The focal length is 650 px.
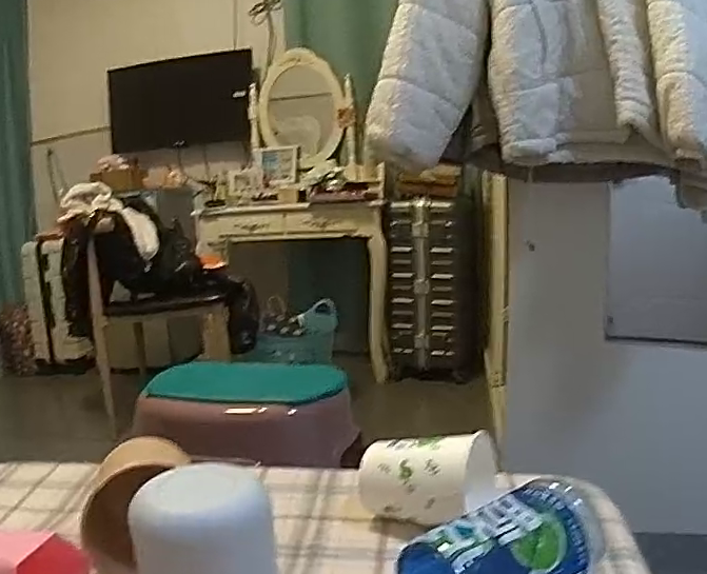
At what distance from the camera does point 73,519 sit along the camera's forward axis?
0.449m

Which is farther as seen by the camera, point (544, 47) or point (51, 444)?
point (51, 444)

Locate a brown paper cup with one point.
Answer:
(121, 511)

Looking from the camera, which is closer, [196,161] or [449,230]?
[449,230]

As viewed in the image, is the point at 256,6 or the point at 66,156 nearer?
the point at 256,6

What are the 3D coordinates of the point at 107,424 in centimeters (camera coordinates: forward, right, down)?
(213.5, -86.4, 46.3)

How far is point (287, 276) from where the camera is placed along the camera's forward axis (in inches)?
110.88

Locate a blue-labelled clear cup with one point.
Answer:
(501,563)

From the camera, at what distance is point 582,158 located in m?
1.103

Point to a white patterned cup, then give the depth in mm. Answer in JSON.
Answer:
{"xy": [427, 474], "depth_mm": 409}

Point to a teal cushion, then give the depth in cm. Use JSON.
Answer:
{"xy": [247, 383], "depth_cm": 96.1}

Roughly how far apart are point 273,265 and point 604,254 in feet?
5.846

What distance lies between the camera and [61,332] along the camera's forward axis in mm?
2815

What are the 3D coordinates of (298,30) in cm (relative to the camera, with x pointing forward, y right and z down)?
(280.8, -22.5, -118.9)

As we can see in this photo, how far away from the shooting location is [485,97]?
1106mm

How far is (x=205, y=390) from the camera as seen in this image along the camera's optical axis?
943mm

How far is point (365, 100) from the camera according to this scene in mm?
2798

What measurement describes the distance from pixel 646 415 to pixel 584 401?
0.146 meters

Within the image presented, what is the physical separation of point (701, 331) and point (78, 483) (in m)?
1.417

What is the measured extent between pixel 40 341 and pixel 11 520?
105.63 inches

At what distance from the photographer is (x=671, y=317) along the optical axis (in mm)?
1423
